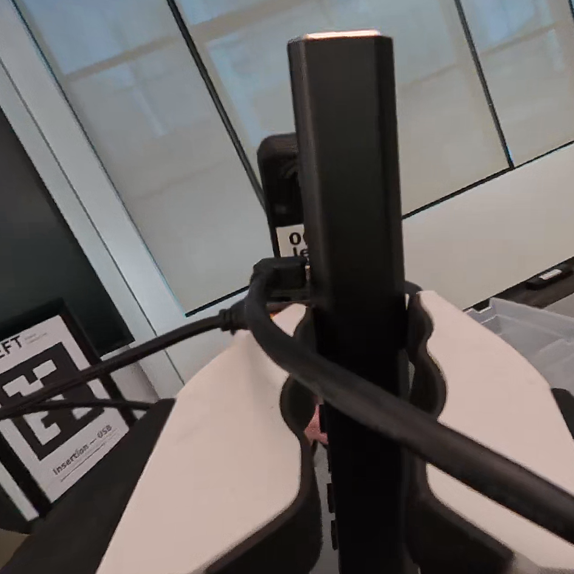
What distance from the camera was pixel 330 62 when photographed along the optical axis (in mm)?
112

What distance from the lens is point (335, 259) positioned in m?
0.122

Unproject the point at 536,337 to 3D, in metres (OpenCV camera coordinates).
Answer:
(0.322, 0.065, 0.572)

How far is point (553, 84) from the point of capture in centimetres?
300.9

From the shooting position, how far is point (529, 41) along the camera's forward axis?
117.71 inches

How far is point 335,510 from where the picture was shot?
0.137 metres

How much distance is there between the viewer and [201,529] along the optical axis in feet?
0.226

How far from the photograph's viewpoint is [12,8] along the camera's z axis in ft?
9.266

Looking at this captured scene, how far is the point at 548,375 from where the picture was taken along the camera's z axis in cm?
46.8

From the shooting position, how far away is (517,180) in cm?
300.3
